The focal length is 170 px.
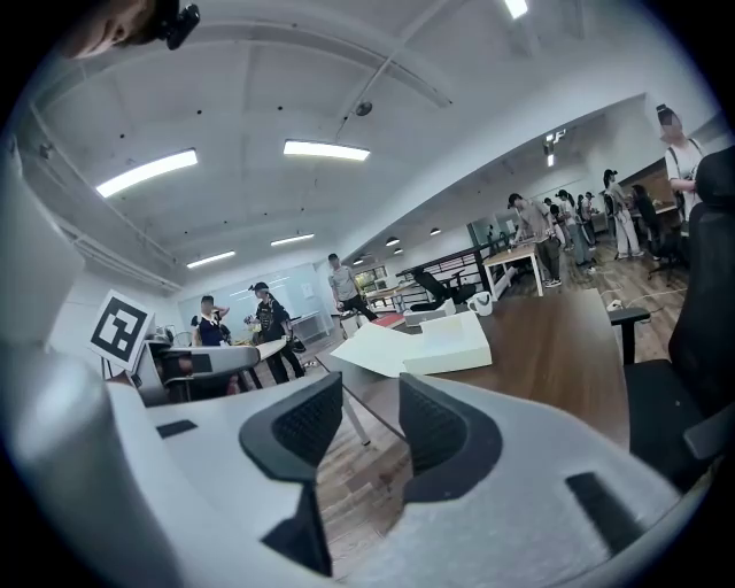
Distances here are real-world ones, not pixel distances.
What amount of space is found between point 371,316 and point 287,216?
3900 millimetres

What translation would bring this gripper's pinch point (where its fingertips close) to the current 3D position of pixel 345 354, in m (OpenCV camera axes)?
(-0.082, 0.189, 0.510)

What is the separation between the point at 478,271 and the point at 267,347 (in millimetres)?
3350

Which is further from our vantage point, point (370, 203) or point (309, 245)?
point (309, 245)

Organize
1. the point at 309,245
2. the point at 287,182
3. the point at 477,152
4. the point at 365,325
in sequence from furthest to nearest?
the point at 309,245
the point at 287,182
the point at 477,152
the point at 365,325

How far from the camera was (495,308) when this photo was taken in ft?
2.275

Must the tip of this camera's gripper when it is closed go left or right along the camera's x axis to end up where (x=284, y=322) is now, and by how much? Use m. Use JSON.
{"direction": "left", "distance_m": 1.251}

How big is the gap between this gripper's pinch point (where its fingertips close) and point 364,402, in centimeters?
42.1

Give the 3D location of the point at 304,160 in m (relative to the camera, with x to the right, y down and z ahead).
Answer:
(-1.235, -2.483, 2.764)

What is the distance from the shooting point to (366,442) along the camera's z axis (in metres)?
0.988

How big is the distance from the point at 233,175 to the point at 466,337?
415.7 centimetres

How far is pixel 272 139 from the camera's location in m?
2.053

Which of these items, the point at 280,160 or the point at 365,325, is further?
the point at 280,160

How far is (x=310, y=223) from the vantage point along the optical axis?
511.3 cm

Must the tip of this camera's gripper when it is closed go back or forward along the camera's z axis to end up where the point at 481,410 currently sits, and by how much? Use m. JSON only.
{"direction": "back", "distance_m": 0.055}

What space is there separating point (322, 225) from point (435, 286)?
431.9cm

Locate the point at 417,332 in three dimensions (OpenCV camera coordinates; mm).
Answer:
(235, 211, 813)

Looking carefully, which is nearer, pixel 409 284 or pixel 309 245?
pixel 409 284

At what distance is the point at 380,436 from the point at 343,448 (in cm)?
28.5

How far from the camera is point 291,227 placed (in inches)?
190.56

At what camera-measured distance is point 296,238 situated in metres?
4.529

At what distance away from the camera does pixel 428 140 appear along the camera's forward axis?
2343 mm

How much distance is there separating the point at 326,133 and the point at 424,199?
2029 mm

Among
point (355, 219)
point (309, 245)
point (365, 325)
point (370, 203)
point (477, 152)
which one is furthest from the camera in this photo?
point (309, 245)

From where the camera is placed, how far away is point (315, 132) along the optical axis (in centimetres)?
207.0

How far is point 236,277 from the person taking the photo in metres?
4.210

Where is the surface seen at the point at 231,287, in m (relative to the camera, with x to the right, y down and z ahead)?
(-3.858, -0.042, 4.103)
